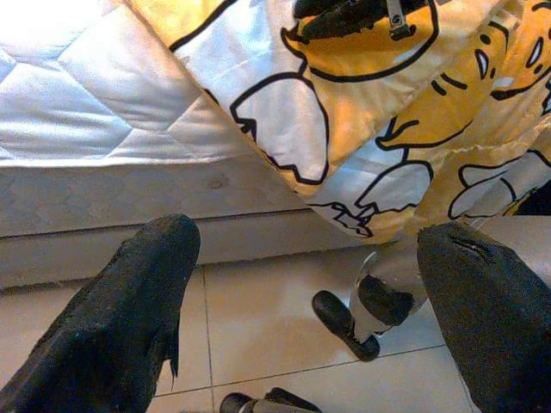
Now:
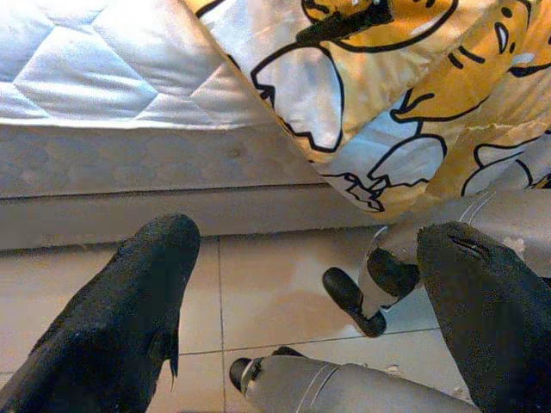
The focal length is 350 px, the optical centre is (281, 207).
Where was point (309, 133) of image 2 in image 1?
[294, 166]
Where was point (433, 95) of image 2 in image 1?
[418, 121]
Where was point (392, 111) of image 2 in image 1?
[377, 139]
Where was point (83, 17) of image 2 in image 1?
[48, 53]
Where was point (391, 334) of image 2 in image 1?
[385, 356]
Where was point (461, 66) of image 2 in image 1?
[445, 93]
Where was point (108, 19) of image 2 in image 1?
[76, 54]
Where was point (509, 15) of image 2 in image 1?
[487, 41]
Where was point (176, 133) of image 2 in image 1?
[154, 168]
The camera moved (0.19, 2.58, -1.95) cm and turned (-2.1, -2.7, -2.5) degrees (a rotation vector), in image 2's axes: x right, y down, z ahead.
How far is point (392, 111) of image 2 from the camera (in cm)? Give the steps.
Match in image 1: (377, 139)
Lens distortion: small
Without the rotation = (377, 139) rotated by (2.1, 2.7, 2.5) degrees = (399, 129)
Parallax in y = 129 − 111 = 18 px
Pixels from centre = 129 − 207 = -78 px
Depth = (focal length × move down − pixels from centre × move ahead) / parallax = (350 × 2.58 − (-78) × (-1.95)) / 18 = (903 − 152.1) / 18 = 750.9 / 18 = 41.7 cm
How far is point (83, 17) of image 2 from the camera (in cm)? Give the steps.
Match in image 1: (48, 53)
Lens distortion: small
Without the rotation = (48, 53) rotated by (2.1, 2.7, 2.5) degrees = (74, 33)
Parallax in y = 33 − 17 = 16 px
Pixels from centre = 33 − 207 = -174 px
Depth = (focal length × move down − pixels from centre × move ahead) / parallax = (350 × 2.58 − (-174) × (-1.95)) / 16 = (903 − 339.3) / 16 = 563.7 / 16 = 35.2 cm
